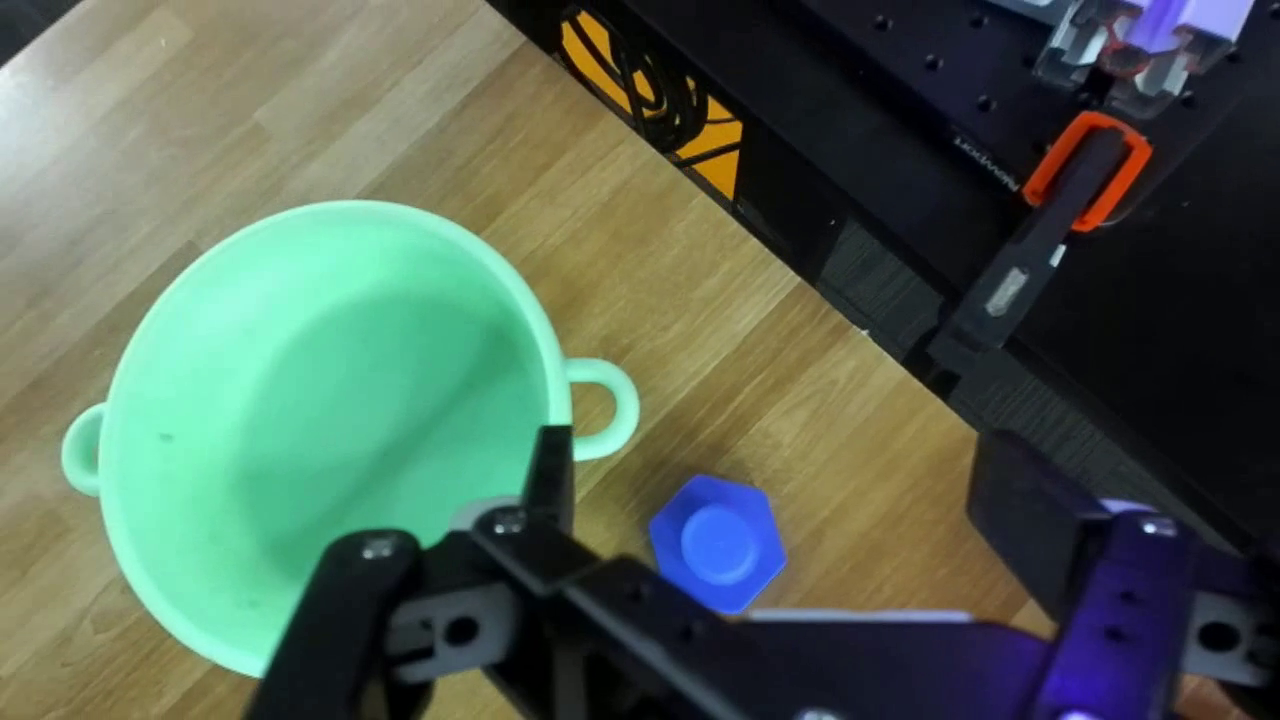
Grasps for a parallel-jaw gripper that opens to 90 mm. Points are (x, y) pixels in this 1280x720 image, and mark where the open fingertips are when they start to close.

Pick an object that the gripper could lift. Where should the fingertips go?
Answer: [[244, 222], [346, 318]]

